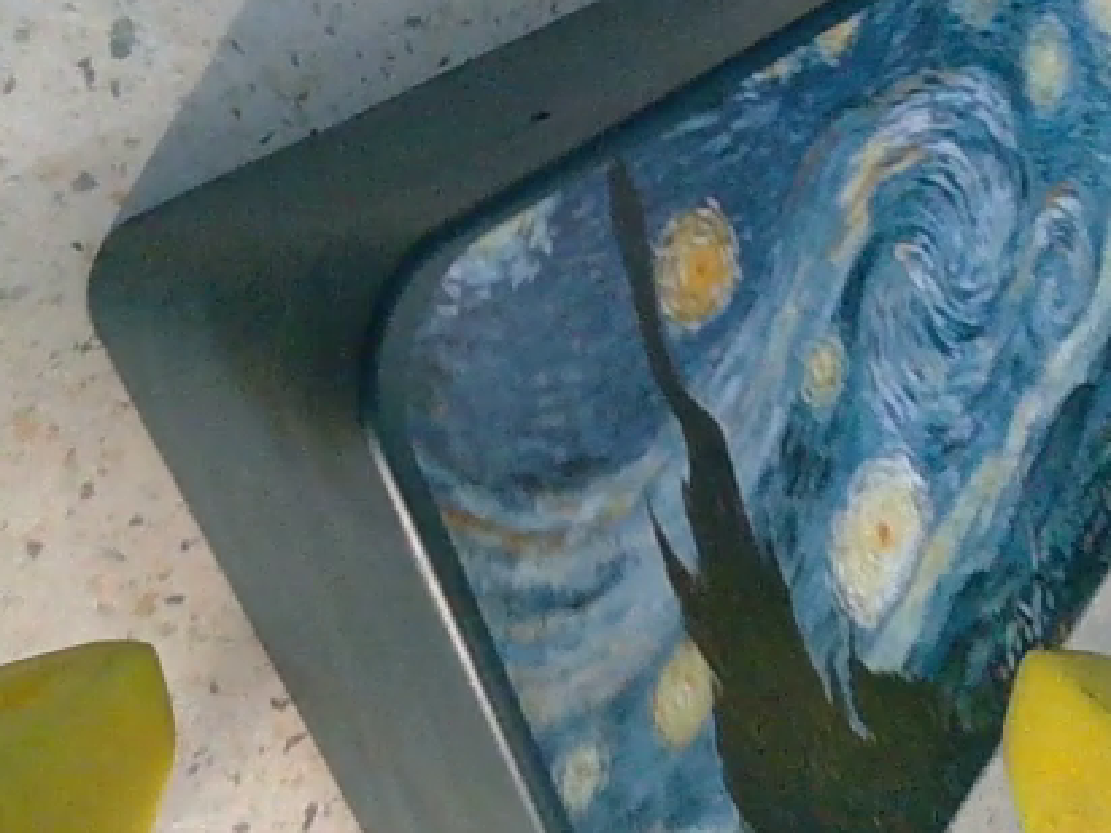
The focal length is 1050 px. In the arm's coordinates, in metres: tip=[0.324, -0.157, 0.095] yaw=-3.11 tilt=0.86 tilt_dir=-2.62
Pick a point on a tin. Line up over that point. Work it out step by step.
Tin: at (788, 397)
Going straight down, the gripper lands at: (528, 672)
Offset right in the image ≈ 0.039 m
Offset up in the image ≈ 0.021 m
Image right, in the arm's axes = (cos(yaw), sin(yaw)) = (cos(-3.11), sin(-3.11)) = (-1.000, -0.032)
Image up, in the arm's axes = (-sin(yaw), cos(yaw)) = (0.032, -1.000)
Move = offset right × image right + offset up × image up = 0.039 × (-1.000, -0.032) + 0.021 × (0.032, -1.000) = (-0.038, -0.022) m
Target = tip + move = (0.324, -0.157) + (-0.038, -0.022) = (0.286, -0.179) m
Distance to move = √((-0.038)² + (-0.022)²) = 0.044 m
Lined up before moving (within 0.02 m)? 0.044 ≥ 0.02, so no
